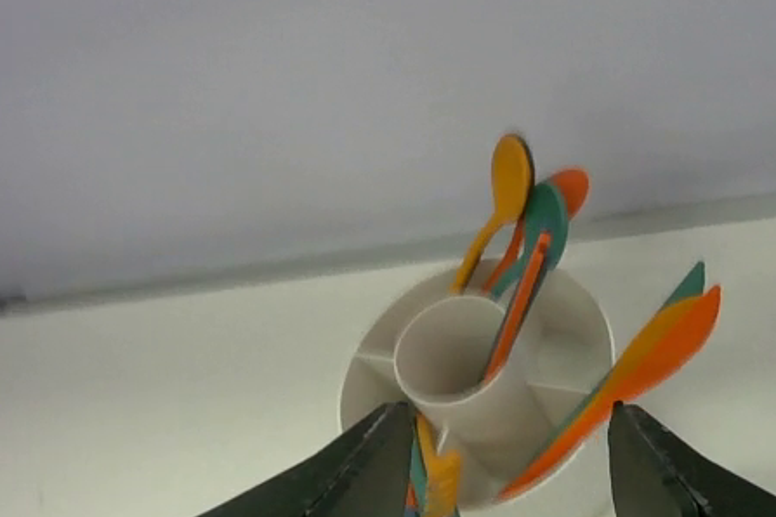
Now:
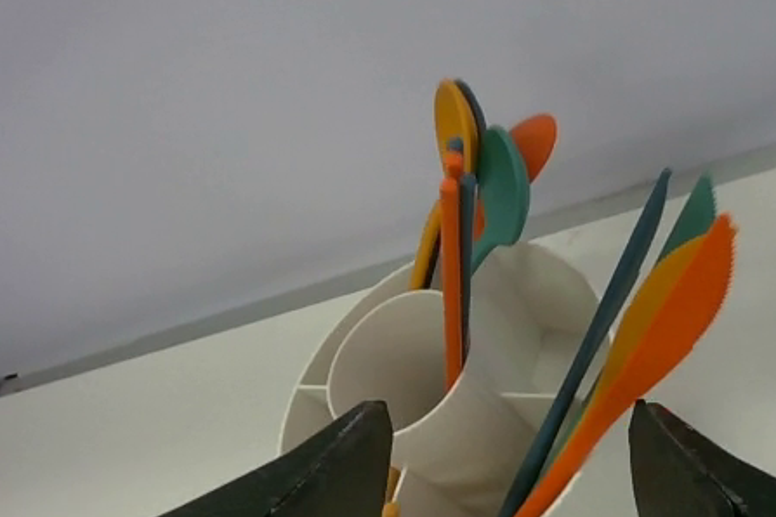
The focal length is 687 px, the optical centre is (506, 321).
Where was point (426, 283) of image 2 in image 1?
[465, 283]
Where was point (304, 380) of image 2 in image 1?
[362, 350]
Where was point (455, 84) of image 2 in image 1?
[517, 139]
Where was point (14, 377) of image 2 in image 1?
[23, 299]
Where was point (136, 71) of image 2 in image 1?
[221, 60]
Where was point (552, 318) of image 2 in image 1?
[560, 323]
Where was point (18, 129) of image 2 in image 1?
[100, 90]
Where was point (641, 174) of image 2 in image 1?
[635, 203]
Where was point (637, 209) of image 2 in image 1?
[629, 234]
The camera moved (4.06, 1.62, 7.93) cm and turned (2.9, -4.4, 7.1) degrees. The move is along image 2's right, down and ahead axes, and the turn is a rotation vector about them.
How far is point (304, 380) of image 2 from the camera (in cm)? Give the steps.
In image 1: (362, 350)
Lens distortion: small
Without the rotation = (362, 350) rotated by (-2.9, 4.4, -7.1) degrees = (422, 398)
Parallax in x = 422 − 304 = 118 px
Pixels from centre = 422 − 506 = -84 px
Depth = (focal length × move right − pixels from centre × move ahead) / parallax = (687 × 4.06 − (-84) × 7.93) / 118 = (2789.22 − (-666.12)) / 118 = 3455.34 / 118 = 29.3 cm
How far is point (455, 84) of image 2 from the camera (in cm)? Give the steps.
In image 1: (517, 139)
Lens distortion: small
Without the rotation = (517, 139) rotated by (-2.9, 4.4, -7.1) degrees = (549, 172)
Parallax in x = 549 − 455 = 94 px
Pixels from centre = 549 − 506 = 43 px
Depth = (focal length × move right − pixels from centre × move ahead) / parallax = (687 × 4.06 − 43 × 7.93) / 94 = (2789.22 − 340.99) / 94 = 2448.23 / 94 = 26.0 cm
